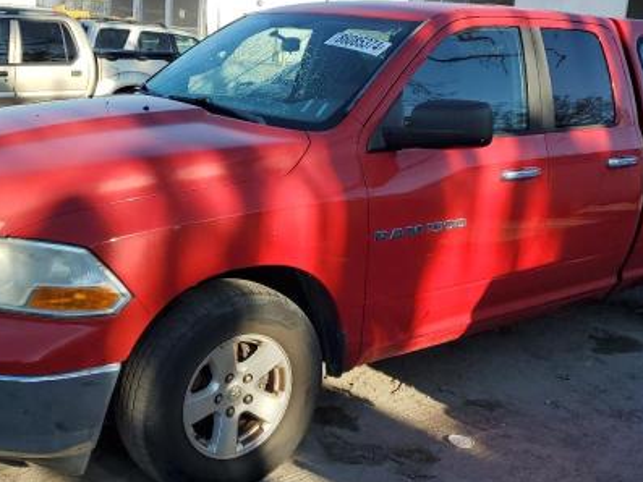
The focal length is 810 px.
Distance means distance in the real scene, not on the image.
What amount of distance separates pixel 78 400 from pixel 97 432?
6.9 inches

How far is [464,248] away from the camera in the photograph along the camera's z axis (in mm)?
3630

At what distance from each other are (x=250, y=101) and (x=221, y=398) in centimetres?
136

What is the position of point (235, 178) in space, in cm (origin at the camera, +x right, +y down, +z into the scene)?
(-31, -22, 290)

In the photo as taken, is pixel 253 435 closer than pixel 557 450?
Yes

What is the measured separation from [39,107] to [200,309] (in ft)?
4.79

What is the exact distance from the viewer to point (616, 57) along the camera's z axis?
441 centimetres

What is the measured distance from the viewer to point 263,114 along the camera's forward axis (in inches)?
136

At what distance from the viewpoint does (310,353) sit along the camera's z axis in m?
3.18

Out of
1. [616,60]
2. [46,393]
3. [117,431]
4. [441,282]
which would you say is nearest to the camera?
[46,393]

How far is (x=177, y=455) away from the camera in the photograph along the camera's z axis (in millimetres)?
2875

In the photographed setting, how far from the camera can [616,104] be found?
4358 millimetres

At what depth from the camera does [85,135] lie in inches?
122

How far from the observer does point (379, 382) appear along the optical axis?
4219 mm

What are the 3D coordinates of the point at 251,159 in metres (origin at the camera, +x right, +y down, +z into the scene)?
(-0.26, -0.30, 2.99)

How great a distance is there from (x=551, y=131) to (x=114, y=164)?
7.21 ft

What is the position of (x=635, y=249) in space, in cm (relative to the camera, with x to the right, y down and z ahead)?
(180, 5, 466)

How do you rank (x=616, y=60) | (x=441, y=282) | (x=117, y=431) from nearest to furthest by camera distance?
1. (x=117, y=431)
2. (x=441, y=282)
3. (x=616, y=60)

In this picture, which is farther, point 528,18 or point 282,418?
point 528,18

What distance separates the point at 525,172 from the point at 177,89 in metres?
1.72

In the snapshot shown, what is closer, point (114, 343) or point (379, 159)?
point (114, 343)

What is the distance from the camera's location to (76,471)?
280cm

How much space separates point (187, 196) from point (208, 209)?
3.3 inches
